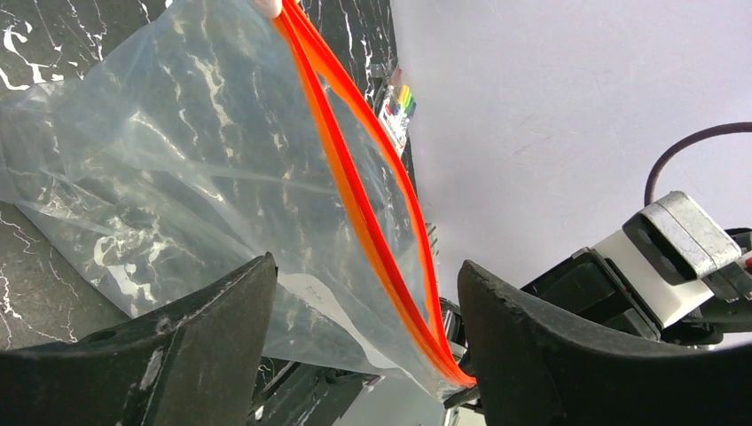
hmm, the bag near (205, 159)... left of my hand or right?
Left!
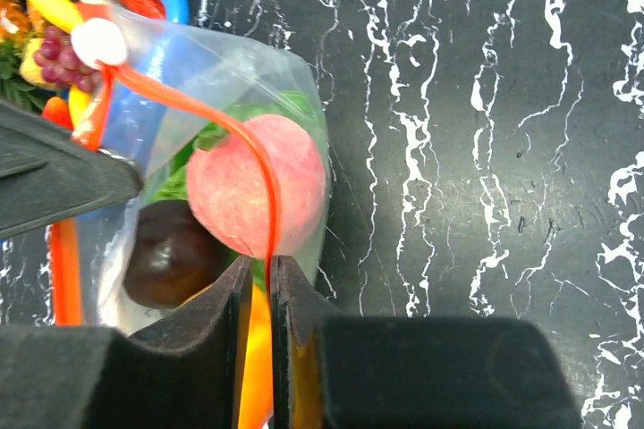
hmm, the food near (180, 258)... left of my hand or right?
Left!
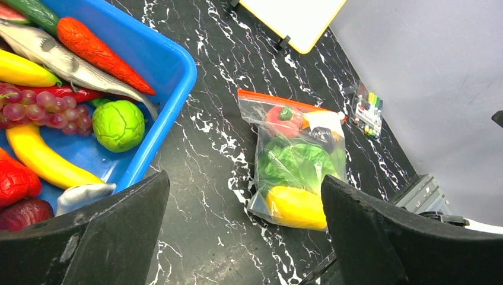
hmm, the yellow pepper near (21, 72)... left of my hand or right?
Left!
